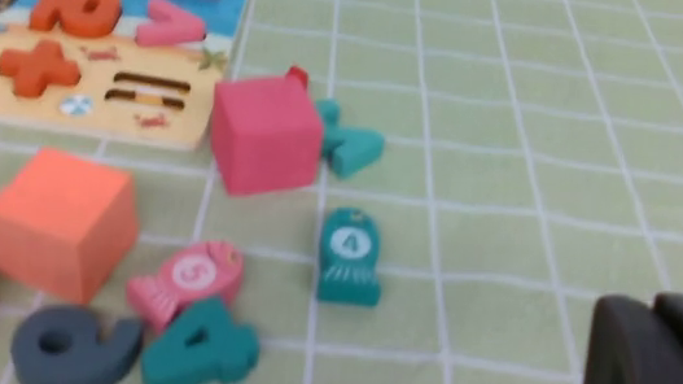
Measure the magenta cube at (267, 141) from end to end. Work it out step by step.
Actual size: about 4.8 cm
Edges: (261, 78), (273, 190)
Apparent size = sqrt((273 - 261)^2 + (190 - 78)^2) = 113 px
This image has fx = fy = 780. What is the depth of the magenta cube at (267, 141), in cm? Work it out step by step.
Distance = focal length * actual size / apparent size = 780 * 4.8 / 113 = 33.1 cm
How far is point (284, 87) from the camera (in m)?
0.33
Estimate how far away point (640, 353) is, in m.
0.09
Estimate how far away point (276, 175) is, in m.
0.33
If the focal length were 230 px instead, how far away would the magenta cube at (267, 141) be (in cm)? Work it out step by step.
Distance = focal length * actual size / apparent size = 230 * 4.8 / 113 = 9.8 cm
